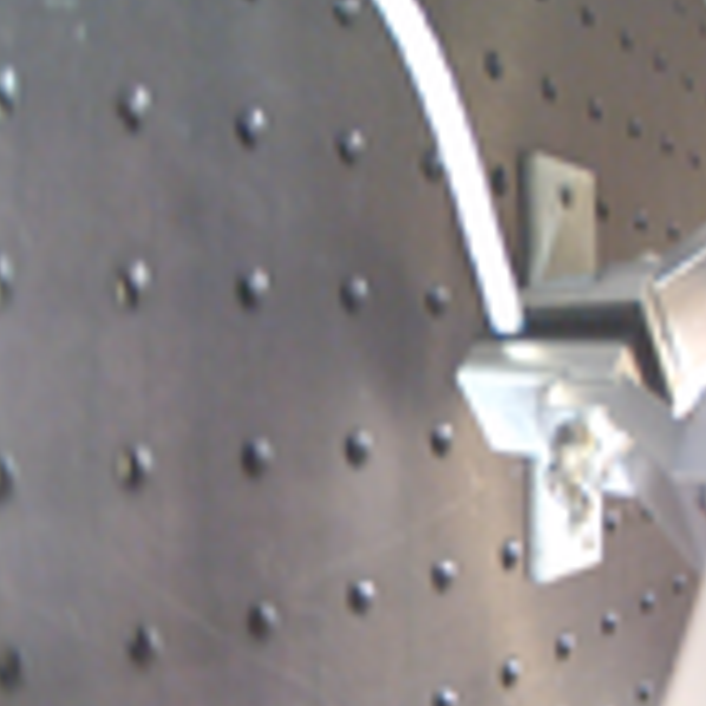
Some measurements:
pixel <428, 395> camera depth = 158 mm.
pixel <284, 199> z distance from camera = 136 mm.
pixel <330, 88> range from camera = 144 mm.
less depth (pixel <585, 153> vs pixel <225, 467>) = Pixel <225, 467>.
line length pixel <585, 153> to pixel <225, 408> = 132 mm.
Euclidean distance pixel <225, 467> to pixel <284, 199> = 42 mm.
